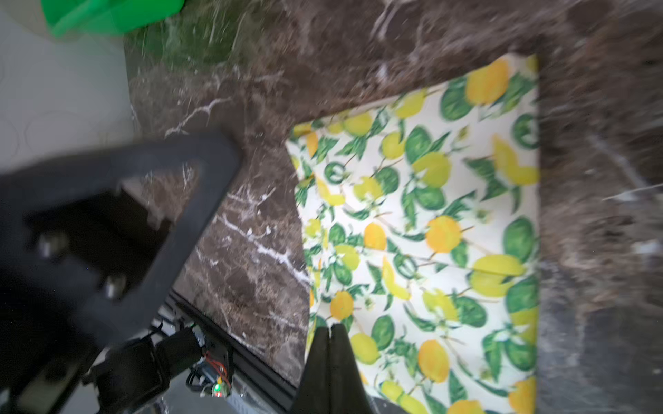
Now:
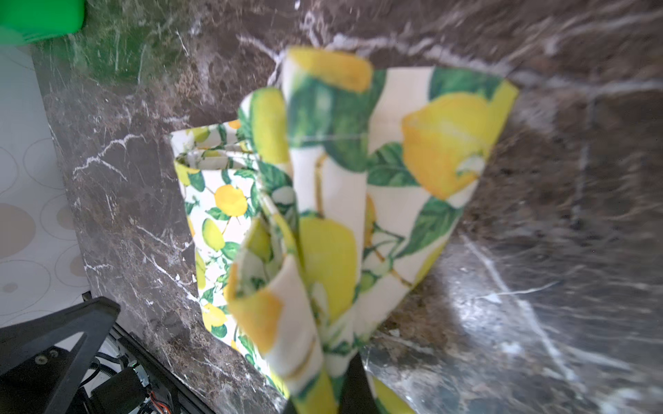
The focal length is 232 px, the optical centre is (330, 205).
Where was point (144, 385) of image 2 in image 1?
[200, 345]
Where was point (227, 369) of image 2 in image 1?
[294, 319]
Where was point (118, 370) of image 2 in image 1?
[172, 333]
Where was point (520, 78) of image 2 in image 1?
out of view
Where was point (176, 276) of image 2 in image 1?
[248, 231]
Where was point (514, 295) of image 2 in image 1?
[653, 189]
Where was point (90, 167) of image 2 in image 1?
[168, 139]
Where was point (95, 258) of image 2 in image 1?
hidden
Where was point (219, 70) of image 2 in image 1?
[322, 22]
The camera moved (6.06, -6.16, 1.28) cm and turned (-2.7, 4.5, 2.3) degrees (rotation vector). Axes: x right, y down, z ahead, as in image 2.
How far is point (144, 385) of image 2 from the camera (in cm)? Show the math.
In image 1: (200, 345)
Lens distortion: small, but non-square pixels can throw off triangulation
Estimated depth ≈ 39.1 cm
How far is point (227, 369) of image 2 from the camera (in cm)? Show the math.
In image 1: (294, 319)
Lens distortion: small, but non-square pixels can throw off triangulation
Estimated depth ≈ 27.7 cm
